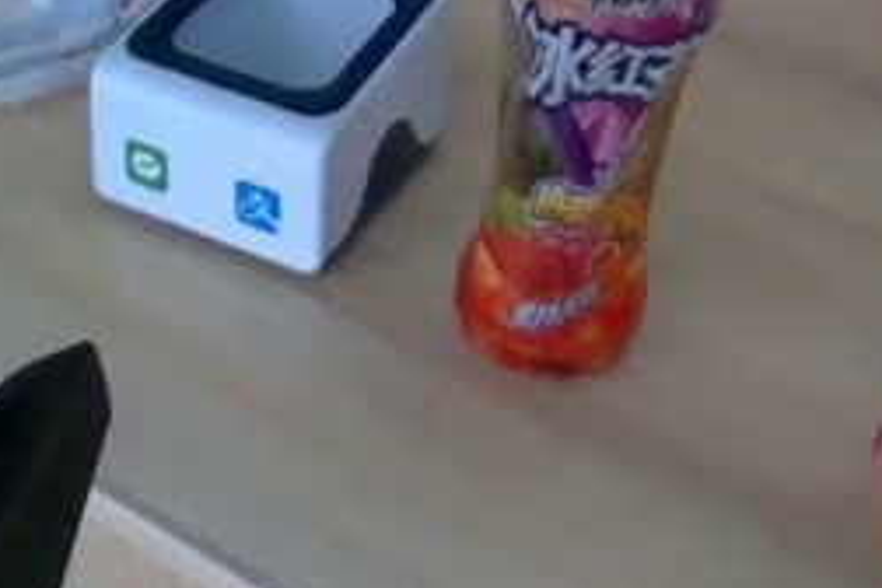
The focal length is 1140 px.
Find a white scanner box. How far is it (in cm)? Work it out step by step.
Pixel: (274, 85)
Edge pixels: (123, 39), (427, 147)
Apparent size = √((427 − 123)² + (147 − 39)²) = 323 px
Physical size ≈ 11.7 cm
Distance from the camera = focal length × physical size ÷ apparent size = 1140 × 11.7 ÷ 323 = 41.3 cm
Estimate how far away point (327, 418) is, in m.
0.370
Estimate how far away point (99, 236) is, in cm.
41.7
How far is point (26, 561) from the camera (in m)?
0.098
